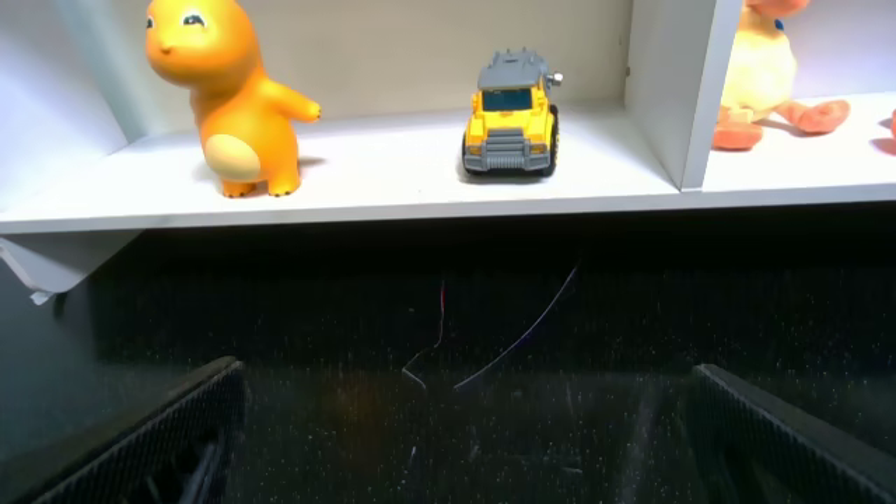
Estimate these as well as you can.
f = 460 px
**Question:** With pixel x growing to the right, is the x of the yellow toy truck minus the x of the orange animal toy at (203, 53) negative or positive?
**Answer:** positive

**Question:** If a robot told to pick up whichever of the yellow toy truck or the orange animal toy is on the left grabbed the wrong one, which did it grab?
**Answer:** the yellow toy truck

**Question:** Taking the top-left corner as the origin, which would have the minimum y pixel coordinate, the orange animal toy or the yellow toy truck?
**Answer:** the orange animal toy

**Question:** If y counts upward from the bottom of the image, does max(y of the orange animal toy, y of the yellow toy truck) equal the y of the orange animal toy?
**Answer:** yes

